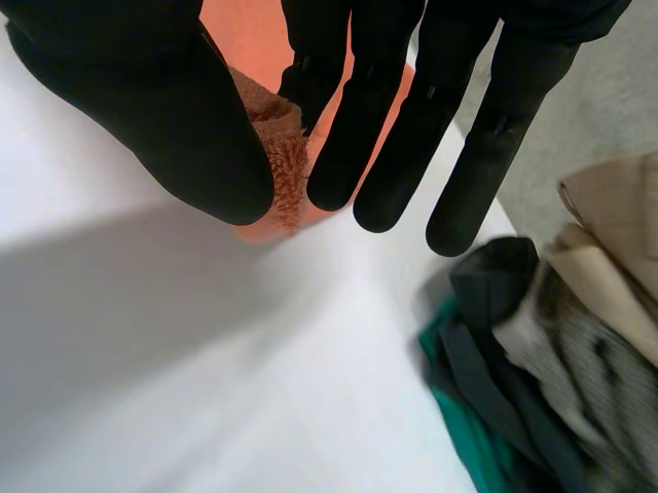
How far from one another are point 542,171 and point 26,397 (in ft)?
2.140

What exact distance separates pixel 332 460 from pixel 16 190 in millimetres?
209

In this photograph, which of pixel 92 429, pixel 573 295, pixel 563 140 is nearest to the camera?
pixel 92 429

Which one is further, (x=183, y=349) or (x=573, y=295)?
(x=573, y=295)

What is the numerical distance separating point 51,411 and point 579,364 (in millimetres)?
265

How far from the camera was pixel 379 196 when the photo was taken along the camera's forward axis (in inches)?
5.03

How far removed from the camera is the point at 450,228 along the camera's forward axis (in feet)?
0.389

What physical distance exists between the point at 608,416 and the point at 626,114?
0.462 m

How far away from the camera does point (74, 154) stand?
196 millimetres

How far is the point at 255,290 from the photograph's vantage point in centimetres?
23.9

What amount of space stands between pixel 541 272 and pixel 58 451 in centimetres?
30.6

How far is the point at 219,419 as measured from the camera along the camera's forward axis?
0.640ft

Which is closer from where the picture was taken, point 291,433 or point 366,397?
point 291,433

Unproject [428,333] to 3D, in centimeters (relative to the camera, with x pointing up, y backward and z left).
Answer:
(-7.4, -33.3, -8.4)

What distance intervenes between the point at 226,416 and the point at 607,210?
9.38 inches

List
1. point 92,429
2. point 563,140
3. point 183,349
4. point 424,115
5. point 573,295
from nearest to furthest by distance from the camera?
1. point 424,115
2. point 92,429
3. point 183,349
4. point 573,295
5. point 563,140

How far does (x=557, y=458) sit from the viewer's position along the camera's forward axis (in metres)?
0.258

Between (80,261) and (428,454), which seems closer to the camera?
(80,261)

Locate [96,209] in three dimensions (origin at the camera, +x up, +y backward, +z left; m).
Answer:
(0.016, -0.193, 0.110)

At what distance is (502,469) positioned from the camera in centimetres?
29.8

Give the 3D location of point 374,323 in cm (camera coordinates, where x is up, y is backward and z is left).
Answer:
(-6.0, -30.2, -3.7)

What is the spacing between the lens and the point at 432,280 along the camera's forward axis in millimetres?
384

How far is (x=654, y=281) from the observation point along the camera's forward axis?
20.6 cm
